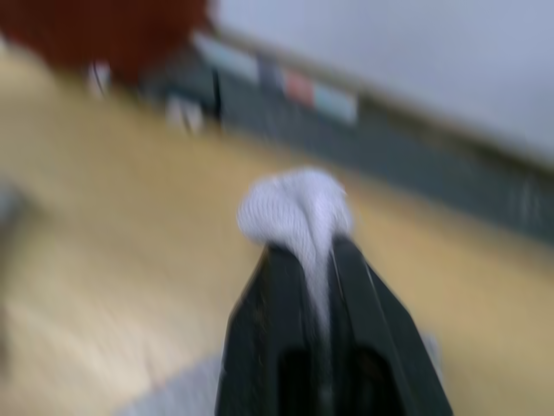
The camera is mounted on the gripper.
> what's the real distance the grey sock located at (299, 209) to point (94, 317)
10.6 cm
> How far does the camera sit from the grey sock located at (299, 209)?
9.1 cm
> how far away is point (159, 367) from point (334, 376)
8.8 cm
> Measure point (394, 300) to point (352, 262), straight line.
1.2 cm
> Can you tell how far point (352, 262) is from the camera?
7.7 cm
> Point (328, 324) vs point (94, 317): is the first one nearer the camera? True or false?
true
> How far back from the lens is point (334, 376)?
6.7 cm
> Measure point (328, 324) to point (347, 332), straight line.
0.8 cm
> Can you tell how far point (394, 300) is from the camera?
7.1 cm
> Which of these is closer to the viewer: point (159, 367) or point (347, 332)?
point (347, 332)
